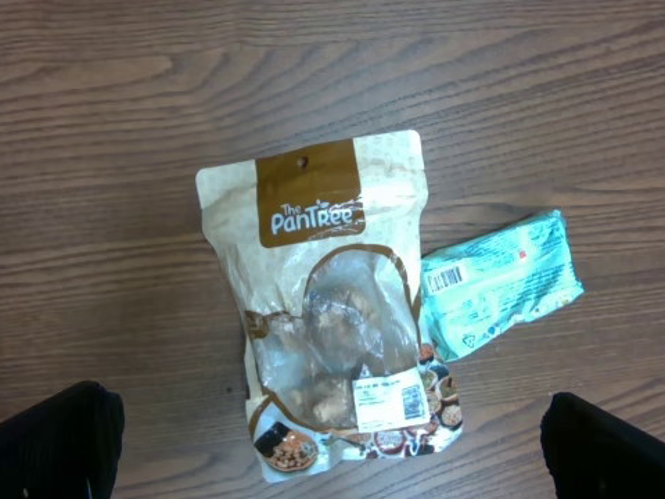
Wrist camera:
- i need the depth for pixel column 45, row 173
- Its depth is about 11.9 inches.
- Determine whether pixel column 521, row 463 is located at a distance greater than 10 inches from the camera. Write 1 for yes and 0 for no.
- 1
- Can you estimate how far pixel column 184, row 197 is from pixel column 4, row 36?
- About 6.2 inches.
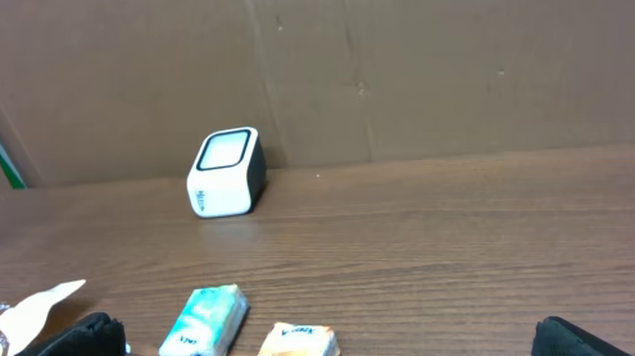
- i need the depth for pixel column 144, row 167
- Its depth is about 32.5 inches.
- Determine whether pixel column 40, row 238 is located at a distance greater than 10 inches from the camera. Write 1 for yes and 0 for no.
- 1
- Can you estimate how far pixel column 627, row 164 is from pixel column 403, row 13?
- About 13.1 inches.
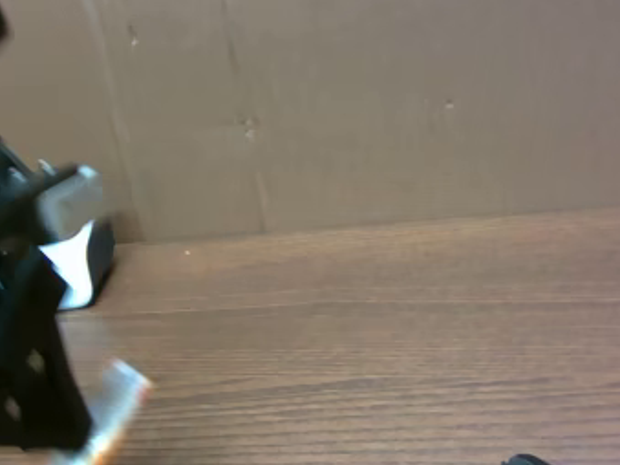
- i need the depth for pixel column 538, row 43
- Its depth is about 21.5 inches.
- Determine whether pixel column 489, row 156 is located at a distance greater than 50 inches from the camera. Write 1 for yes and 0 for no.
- 0
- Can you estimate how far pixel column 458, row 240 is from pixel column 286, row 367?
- About 9.1 inches.
